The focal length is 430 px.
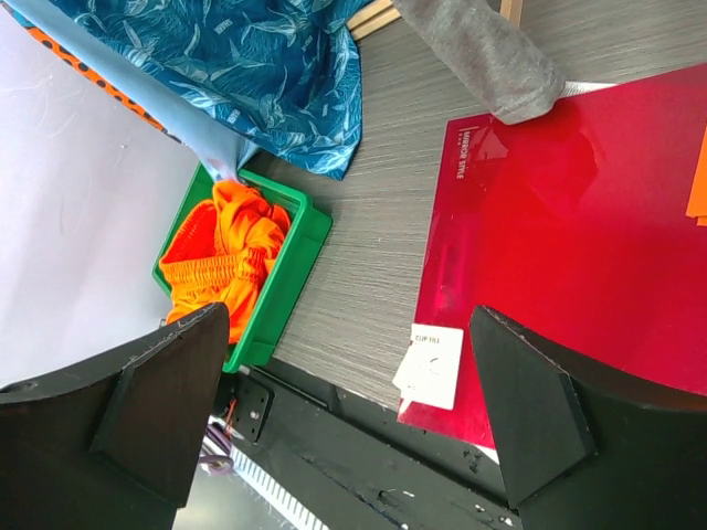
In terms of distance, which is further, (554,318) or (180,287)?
(180,287)

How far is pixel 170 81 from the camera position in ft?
1.663

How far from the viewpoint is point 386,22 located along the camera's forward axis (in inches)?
24.32

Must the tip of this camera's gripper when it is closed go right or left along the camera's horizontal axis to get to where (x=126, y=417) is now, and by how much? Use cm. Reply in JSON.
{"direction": "left", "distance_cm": 4.2}

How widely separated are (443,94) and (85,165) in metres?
0.618

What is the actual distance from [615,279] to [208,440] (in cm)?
57.8

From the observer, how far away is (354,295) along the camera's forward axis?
515 mm

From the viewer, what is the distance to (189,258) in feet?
2.200

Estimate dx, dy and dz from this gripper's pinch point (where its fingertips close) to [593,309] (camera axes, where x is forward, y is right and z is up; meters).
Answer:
(0.179, 0.185, -0.017)

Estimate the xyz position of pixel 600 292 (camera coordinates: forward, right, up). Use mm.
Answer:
(329, 188, -21)

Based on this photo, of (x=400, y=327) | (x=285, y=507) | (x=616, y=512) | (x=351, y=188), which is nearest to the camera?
(x=616, y=512)

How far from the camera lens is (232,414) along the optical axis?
23.60 inches

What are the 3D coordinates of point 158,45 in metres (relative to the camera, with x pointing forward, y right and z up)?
(0.520, -0.239, 0.266)

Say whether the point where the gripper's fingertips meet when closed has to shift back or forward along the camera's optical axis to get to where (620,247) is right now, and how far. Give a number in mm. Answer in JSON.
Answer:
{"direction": "forward", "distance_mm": 179}

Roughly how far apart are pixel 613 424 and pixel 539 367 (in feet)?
0.090

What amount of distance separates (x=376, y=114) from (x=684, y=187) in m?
0.373

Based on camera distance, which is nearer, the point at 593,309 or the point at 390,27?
the point at 593,309

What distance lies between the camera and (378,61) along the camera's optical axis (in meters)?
0.611

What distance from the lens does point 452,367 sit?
38.8cm

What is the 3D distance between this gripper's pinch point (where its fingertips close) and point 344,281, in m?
0.384

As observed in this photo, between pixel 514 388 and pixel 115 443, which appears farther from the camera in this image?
pixel 514 388

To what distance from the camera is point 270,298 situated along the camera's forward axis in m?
0.540

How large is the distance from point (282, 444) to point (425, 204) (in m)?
0.334

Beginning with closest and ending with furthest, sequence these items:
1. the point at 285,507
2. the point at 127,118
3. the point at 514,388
1. the point at 514,388
2. the point at 285,507
3. the point at 127,118

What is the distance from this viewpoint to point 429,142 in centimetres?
50.1

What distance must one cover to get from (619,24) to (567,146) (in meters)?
0.120

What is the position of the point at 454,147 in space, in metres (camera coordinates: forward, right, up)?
(0.454, 0.105, 0.123)
